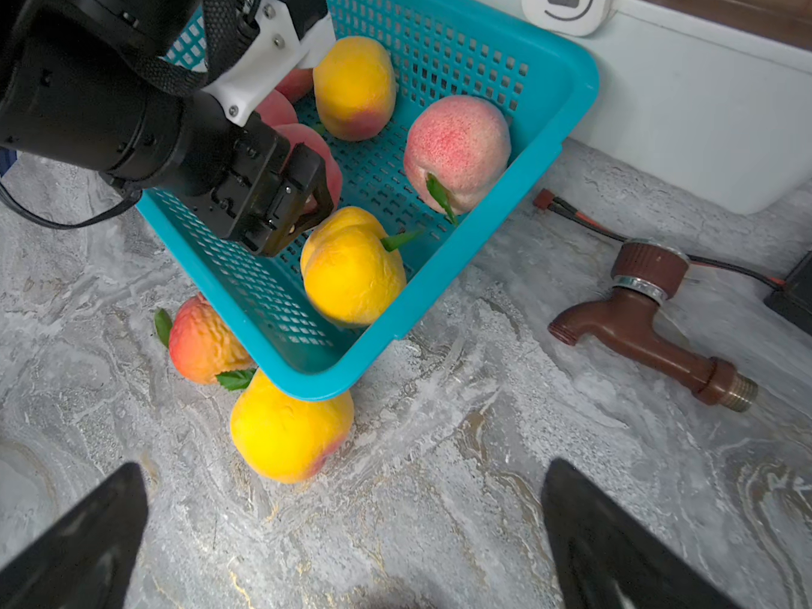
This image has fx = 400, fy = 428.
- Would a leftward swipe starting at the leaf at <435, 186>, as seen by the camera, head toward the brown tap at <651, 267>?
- No
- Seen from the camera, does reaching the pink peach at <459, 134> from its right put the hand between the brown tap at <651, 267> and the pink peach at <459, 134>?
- Yes
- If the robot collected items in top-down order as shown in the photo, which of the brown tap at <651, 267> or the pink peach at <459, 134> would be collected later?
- The brown tap
